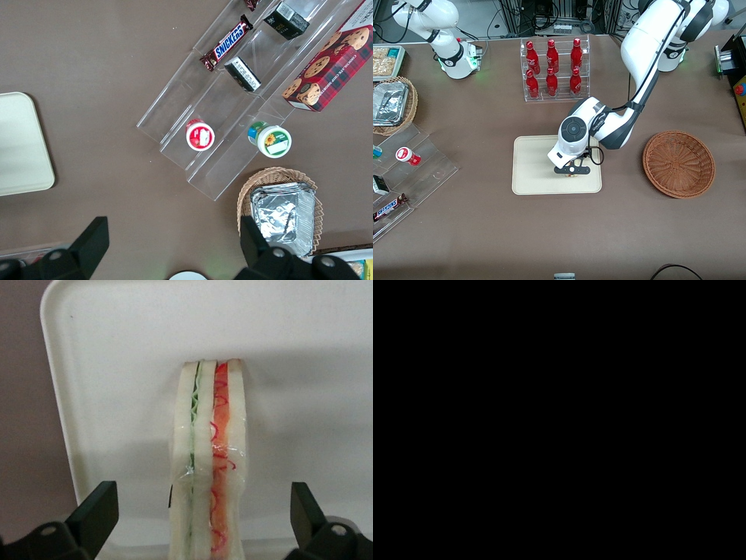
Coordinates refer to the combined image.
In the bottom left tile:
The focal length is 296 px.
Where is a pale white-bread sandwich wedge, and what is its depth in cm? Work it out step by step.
Pixel: (209, 462)
Edges: (170, 463), (246, 465)
Size in pixels = sqrt((246 - 170)^2 + (465 - 463)^2) = 76 px
True size: about 4.5 cm
Distance from the camera = focal length * true size / size in pixels = 296 * 4.5 / 76 = 17.5 cm
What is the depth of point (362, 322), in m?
0.23
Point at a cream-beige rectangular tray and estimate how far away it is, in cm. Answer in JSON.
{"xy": [347, 357], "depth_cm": 23.9}
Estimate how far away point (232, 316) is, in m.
0.23
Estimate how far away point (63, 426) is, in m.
0.24
